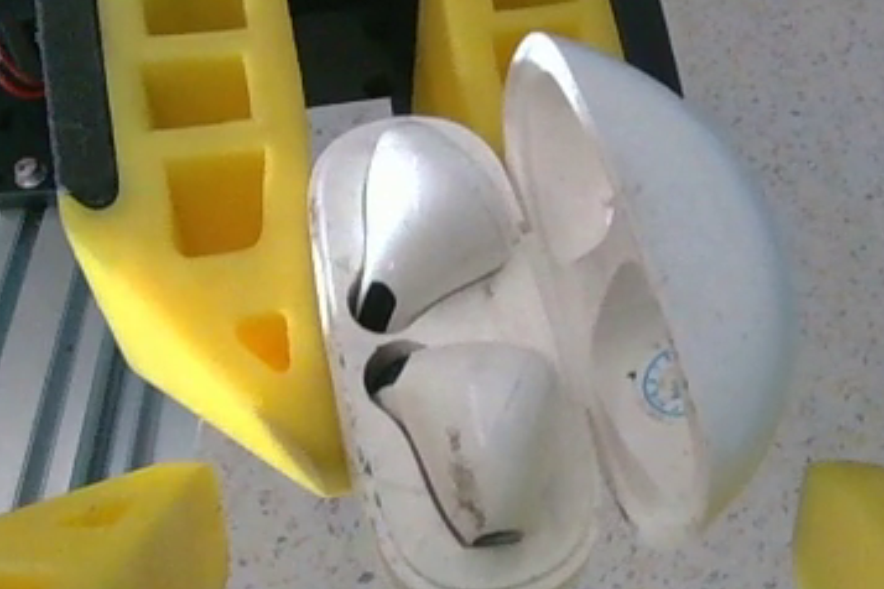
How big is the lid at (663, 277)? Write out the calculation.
True span ≈ 4.0 cm
Endpoints: (602, 54), (725, 503)
Span in the image = √((725 - 602)² + (503 - 54)²) = 466 px
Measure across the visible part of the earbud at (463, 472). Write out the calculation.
True span ≈ 1.6 cm
Endpoints: (463, 345), (463, 543)
Span in the image = 543 - 345 = 198 px
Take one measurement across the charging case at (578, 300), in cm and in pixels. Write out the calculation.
True span ≈ 4.0 cm
Endpoints: (340, 403), (768, 219)
Span in the image = √((768 - 340)² + (403 - 219)²) = 466 px
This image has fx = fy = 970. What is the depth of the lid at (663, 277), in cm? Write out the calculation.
Distance = focal length · true span / span in the image = 970 · 4.0 / 466 = 8.3 cm
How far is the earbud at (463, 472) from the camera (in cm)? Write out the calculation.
Distance = focal length · true span / span in the image = 970 · 1.6 / 198 = 7.8 cm
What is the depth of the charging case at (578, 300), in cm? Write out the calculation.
Distance = focal length · true span / span in the image = 970 · 4.0 / 466 = 8.3 cm
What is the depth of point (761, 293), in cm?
7.8
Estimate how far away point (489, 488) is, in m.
0.078
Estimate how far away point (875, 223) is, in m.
0.406
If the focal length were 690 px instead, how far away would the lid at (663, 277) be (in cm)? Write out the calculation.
Distance = focal length · true span / span in the image = 690 · 4.0 / 466 = 5.9 cm
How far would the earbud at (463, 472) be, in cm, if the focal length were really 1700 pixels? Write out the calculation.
Distance = focal length · true span / span in the image = 1700 · 1.6 / 198 = 13.7 cm
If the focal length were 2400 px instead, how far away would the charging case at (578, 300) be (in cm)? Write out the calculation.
Distance = focal length · true span / span in the image = 2400 · 4.0 / 466 = 20.6 cm
